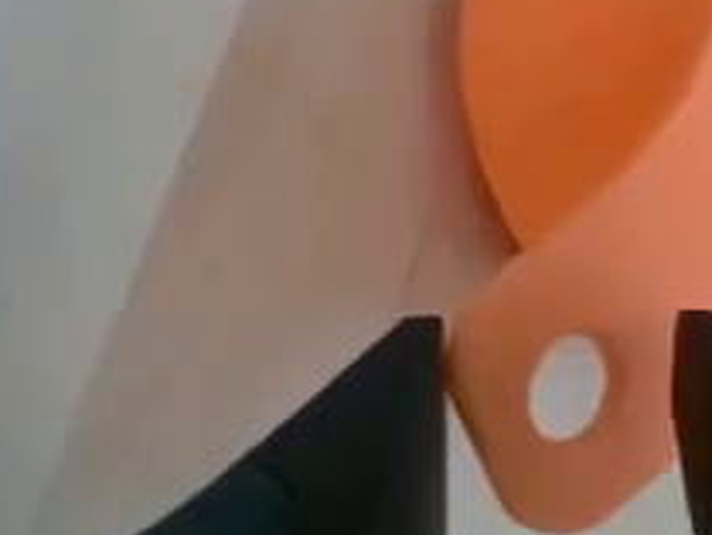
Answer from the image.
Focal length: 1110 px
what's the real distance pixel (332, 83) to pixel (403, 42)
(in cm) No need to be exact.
approx 2 cm

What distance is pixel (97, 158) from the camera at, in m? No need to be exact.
It's roughly 0.14 m from the lens.

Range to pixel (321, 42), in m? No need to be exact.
I'd say 0.17 m.

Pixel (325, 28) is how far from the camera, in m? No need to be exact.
About 0.17 m from the camera.

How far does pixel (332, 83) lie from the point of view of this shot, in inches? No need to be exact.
Maybe 7 in.

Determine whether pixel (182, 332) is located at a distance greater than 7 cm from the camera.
Yes

